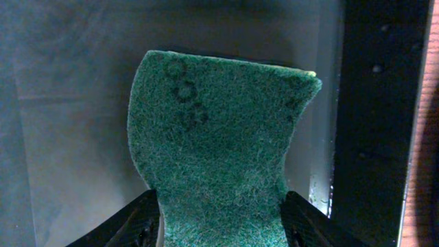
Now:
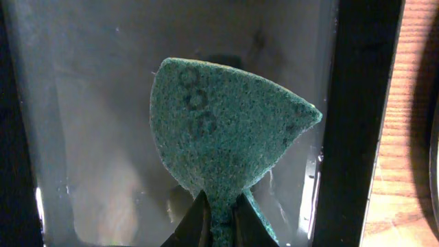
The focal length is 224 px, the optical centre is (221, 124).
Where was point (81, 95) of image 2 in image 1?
[59, 188]
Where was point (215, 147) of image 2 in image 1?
moved
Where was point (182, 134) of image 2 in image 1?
moved
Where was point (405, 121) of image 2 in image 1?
[412, 197]
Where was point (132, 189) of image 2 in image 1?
out of view
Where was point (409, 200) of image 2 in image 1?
out of view
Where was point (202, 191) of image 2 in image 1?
on the gripper
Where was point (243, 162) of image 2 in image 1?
moved
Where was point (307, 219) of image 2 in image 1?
out of view
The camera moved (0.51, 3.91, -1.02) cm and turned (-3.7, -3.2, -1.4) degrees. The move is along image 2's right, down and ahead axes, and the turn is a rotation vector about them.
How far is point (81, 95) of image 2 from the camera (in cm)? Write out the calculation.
In image 1: (59, 188)
Lens distortion: small
With the camera's turn undone = (59, 188) rotated by (3.7, 3.2, 1.4) degrees = (78, 167)
Shift in y = 167 - 95 = 72 px
Pixels from centre = 167 - 124 = 43 px
Depth = (focal length * move down - pixels from centre * move ahead) / shift = (224 * 3.91 - 43 * (-1.02)) / 72 = (875.84 - (-43.86)) / 72 = 919.7 / 72 = 12.8 cm
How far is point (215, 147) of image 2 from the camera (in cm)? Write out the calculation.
In image 1: it moved, so can't triangulate
Depth by eye: about 8.2 cm
